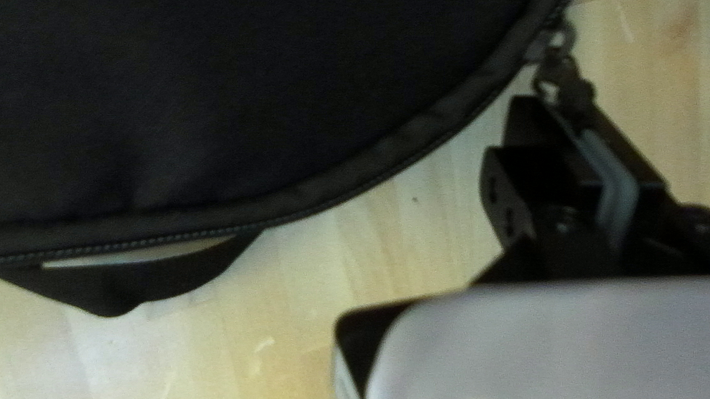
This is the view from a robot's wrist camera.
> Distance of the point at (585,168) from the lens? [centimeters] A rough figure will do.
It's 13 centimeters away.
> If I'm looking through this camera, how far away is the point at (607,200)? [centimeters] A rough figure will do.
It's 12 centimeters away.
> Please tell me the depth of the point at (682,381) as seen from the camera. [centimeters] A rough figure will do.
It's about 7 centimeters away.
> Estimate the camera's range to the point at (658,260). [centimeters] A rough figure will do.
About 12 centimeters.
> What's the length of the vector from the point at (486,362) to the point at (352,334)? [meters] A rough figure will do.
Estimated: 0.03 meters.
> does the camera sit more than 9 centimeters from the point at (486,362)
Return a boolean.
false
